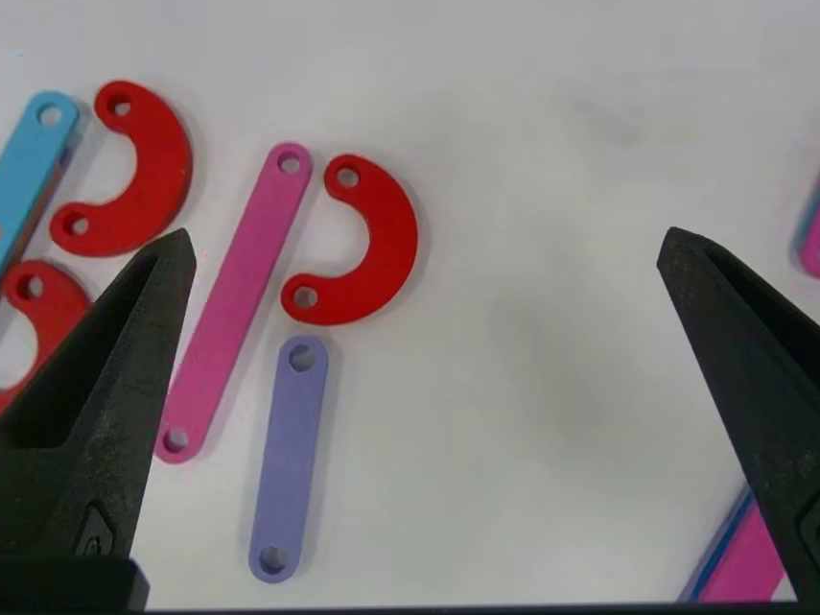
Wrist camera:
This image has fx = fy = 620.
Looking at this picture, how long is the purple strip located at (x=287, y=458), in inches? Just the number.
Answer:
3.5
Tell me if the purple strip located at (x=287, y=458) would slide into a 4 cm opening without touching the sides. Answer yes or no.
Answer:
yes
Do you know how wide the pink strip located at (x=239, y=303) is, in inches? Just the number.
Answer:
0.7
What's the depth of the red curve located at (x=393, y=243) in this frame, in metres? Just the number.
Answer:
0.242
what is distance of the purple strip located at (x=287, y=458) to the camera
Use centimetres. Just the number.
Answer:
22.4
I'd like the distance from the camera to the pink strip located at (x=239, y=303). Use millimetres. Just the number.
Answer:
234
